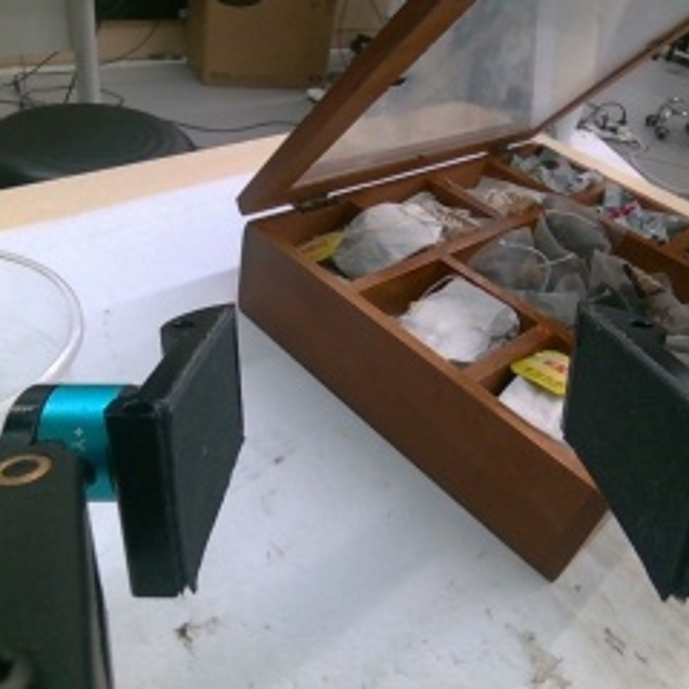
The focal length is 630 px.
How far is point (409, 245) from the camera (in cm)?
29.7
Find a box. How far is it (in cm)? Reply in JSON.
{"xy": [259, 41], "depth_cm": 239.2}
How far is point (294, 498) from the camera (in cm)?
23.9
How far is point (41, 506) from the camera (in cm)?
6.3
